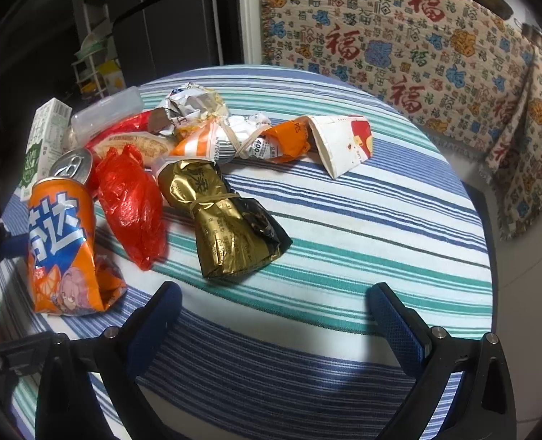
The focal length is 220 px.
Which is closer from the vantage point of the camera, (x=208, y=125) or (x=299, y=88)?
(x=208, y=125)

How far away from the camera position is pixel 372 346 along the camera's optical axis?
0.088 m

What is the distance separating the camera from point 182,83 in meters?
0.313

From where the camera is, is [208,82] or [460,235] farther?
[208,82]

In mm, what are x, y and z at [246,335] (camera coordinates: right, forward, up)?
(-12, 95, -55)

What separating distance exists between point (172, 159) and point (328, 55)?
717 millimetres

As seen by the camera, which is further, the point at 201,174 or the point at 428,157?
the point at 428,157

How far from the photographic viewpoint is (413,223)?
13.0cm

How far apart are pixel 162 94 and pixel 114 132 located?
0.163 meters

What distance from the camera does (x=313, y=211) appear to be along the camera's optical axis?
0.452 feet

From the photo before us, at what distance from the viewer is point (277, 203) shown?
0.142 m

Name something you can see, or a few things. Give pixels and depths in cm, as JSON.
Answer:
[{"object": "red plastic bag", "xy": [129, 203], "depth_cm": 10.1}, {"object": "tied orange wrapper", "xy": [241, 142], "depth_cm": 14.2}, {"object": "gold wrapper", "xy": [223, 221], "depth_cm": 10.4}, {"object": "white paper carton", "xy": [342, 142], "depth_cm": 16.0}]

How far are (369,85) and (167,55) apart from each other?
0.894 meters

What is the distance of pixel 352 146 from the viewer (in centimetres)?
16.5

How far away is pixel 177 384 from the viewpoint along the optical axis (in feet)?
0.256

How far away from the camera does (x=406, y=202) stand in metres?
0.141

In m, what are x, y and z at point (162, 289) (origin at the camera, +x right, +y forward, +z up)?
(-0.051, 0.091, -0.032)

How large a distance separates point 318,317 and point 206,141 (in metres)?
0.124
